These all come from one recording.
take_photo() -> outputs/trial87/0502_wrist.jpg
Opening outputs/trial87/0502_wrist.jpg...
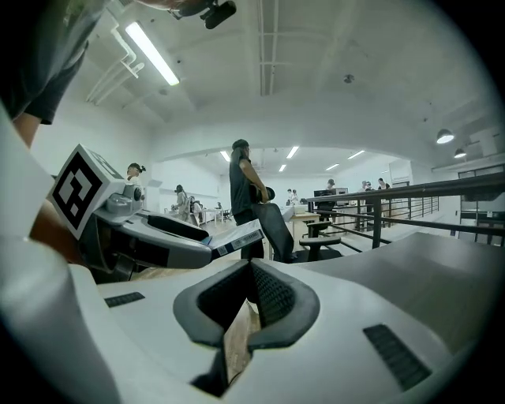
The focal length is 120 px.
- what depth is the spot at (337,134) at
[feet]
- 7.4 feet
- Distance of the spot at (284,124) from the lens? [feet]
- 7.8 feet
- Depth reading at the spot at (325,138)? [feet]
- 7.7 feet
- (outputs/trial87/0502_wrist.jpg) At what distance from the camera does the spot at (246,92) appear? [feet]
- 7.2 feet
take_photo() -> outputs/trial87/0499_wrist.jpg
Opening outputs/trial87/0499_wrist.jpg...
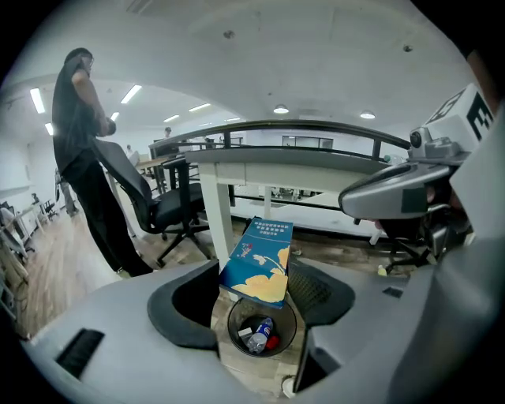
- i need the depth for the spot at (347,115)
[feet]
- 14.5 feet
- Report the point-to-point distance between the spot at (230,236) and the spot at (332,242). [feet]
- 3.6 feet
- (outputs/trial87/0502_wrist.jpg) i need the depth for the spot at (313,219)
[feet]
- 5.3 feet
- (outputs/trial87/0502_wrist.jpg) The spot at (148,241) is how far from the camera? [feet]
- 0.3 feet
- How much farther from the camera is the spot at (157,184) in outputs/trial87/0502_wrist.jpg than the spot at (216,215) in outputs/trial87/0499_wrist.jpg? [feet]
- 7.9 feet
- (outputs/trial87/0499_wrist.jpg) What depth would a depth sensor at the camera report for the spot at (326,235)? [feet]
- 3.5 feet
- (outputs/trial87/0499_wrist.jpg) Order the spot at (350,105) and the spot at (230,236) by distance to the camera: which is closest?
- The spot at (230,236)
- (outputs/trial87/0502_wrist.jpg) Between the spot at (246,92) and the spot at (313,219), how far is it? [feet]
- 9.7 feet
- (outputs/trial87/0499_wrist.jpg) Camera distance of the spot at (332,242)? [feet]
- 3.3 feet
